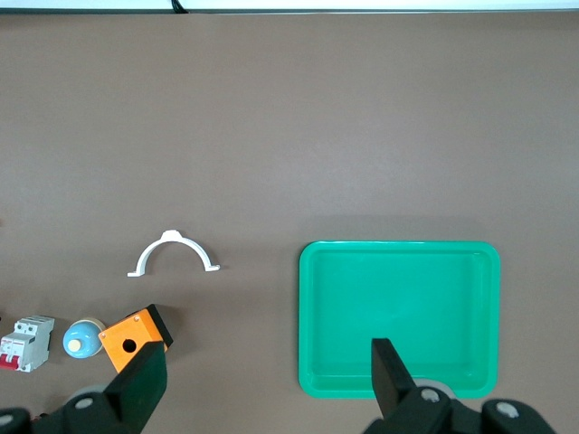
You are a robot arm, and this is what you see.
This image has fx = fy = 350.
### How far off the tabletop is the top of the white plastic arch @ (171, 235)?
The top of the white plastic arch @ (171, 235) is 0.7 inches above the tabletop.

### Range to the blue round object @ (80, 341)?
The z-distance from the camera to the blue round object @ (80, 341) is 22.0 inches.

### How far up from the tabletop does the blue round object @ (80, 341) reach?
As it sits, the blue round object @ (80, 341) is 1.7 inches tall.

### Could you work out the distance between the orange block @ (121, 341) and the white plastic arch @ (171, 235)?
A string stretched from the orange block @ (121, 341) to the white plastic arch @ (171, 235) would measure 7.1 inches.

